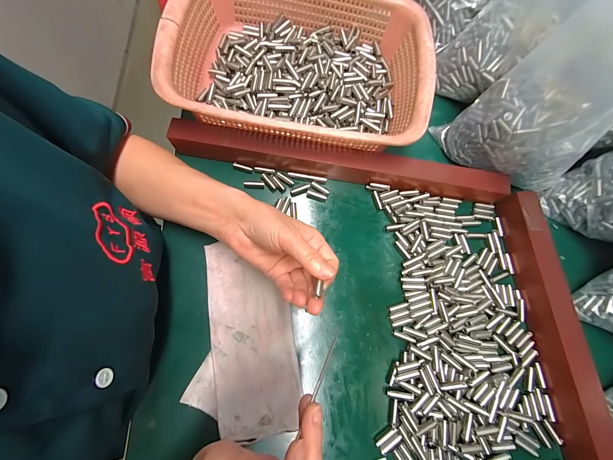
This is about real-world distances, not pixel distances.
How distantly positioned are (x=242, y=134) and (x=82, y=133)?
0.468 ft

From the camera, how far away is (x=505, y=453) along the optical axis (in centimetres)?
25.7

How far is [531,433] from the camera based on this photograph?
0.26 metres

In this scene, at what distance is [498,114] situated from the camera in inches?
10.80

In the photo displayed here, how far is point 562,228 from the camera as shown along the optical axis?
1.099 ft

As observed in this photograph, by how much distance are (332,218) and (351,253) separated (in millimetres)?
49

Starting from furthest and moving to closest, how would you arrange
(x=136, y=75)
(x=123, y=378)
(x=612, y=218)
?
(x=136, y=75), (x=612, y=218), (x=123, y=378)

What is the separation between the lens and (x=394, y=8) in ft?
1.09

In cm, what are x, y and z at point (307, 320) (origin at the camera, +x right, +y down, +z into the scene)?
(0.1, 10.0, 28.4)

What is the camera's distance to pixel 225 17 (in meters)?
0.36

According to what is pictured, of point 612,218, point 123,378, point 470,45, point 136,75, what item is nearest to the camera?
point 123,378

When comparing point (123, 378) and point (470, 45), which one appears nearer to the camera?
point (123, 378)

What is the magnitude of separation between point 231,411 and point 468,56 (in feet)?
1.60

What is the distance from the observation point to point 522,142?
10.53 inches

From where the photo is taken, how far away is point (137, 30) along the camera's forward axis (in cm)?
124.0

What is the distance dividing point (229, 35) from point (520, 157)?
0.39 meters

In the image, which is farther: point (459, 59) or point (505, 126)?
point (459, 59)

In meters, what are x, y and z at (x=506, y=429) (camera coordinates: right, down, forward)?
(0.204, 0.203, 0.264)

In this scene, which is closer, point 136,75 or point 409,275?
point 409,275

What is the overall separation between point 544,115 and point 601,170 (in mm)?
108

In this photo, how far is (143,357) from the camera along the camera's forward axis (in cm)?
19.4

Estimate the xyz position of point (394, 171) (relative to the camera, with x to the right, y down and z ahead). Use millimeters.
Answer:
(102, -68, 302)

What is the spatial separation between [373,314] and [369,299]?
16 millimetres
